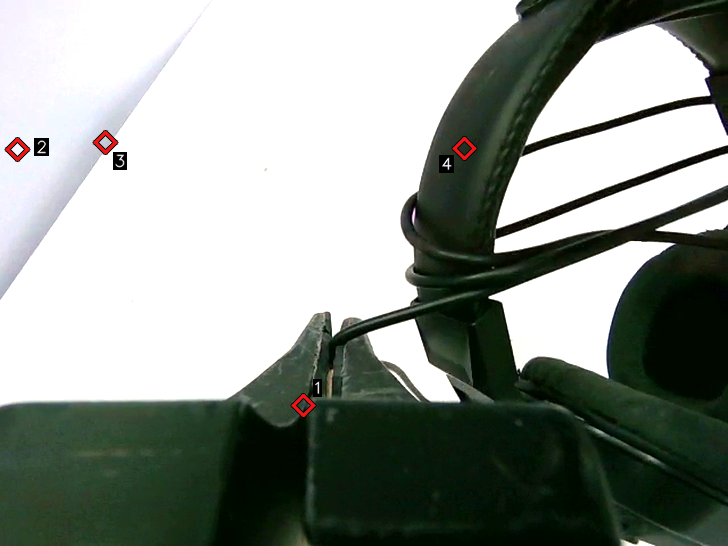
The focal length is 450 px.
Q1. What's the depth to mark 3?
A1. about 57.1 cm

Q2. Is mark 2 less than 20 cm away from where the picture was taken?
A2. no

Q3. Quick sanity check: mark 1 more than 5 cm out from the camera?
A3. yes

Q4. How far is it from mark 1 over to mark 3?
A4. about 61.8 cm

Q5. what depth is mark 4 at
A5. about 10.6 cm

